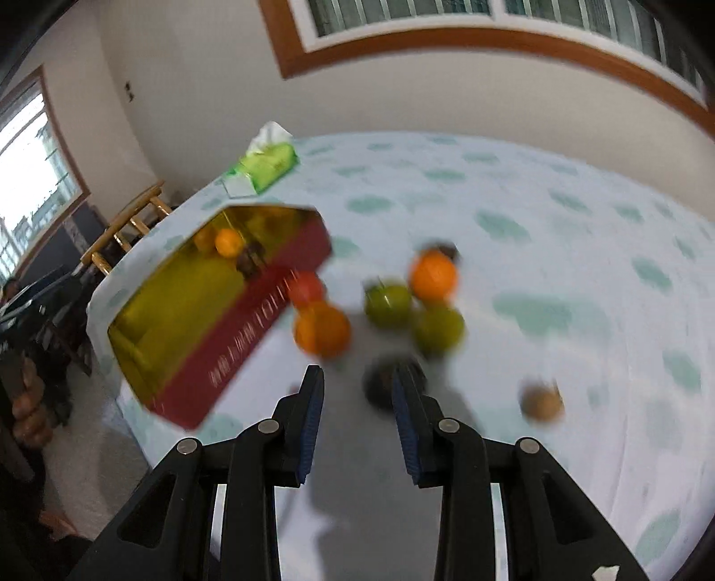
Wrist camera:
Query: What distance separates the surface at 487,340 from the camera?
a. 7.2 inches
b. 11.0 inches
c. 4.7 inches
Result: a. 7.2 inches
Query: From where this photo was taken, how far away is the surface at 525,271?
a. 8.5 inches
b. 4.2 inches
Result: a. 8.5 inches
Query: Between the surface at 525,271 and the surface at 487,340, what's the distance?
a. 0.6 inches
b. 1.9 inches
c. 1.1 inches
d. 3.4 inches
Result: d. 3.4 inches
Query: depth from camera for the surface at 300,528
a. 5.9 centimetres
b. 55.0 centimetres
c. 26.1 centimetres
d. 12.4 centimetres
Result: d. 12.4 centimetres
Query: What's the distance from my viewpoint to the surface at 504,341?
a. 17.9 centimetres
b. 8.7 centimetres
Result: a. 17.9 centimetres
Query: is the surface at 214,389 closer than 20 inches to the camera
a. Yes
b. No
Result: a. Yes
